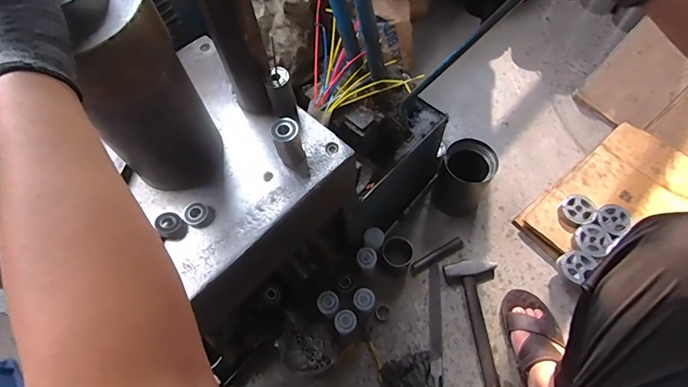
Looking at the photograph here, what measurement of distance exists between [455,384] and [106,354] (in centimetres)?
79.3

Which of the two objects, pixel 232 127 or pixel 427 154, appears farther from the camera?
pixel 427 154

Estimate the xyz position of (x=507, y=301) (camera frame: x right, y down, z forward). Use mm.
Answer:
(366, 242, 886)

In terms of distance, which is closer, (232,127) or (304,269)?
(232,127)

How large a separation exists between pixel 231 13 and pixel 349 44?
23.8 centimetres

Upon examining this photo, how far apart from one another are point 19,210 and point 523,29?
140.3 centimetres

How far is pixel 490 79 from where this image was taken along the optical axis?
1190 mm

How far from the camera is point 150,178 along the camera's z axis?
0.55 m

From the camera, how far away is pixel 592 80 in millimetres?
1148

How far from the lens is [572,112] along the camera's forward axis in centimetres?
114.7

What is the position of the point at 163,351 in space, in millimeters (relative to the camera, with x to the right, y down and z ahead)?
(-97, 85, 211)

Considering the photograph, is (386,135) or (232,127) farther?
(386,135)

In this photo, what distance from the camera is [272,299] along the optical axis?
0.81 m

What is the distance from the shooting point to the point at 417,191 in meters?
1.00

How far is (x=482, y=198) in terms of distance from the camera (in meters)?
1.03

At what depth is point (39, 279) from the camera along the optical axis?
0.21 meters

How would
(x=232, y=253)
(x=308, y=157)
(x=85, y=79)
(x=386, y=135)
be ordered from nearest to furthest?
(x=85, y=79), (x=232, y=253), (x=308, y=157), (x=386, y=135)

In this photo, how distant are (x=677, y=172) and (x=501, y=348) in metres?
0.64

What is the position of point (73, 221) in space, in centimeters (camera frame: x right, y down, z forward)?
(-15.3, 1.6, 22.2)

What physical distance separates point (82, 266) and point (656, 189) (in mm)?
1169

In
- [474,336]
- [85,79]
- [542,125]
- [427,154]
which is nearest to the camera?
[85,79]

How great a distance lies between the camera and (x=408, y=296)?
0.92m

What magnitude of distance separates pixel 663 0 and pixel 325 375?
2.672 ft
